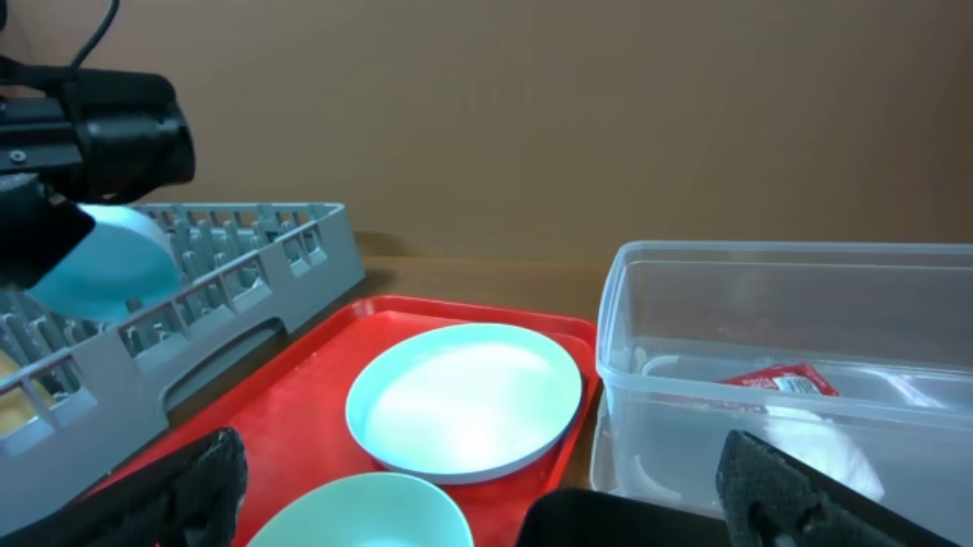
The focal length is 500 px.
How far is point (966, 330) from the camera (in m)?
0.338
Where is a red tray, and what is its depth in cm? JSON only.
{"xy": [282, 407], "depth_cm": 42.1}
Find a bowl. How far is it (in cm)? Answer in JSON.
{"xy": [373, 509], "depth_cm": 27.7}
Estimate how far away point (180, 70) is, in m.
0.712
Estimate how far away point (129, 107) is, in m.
0.280
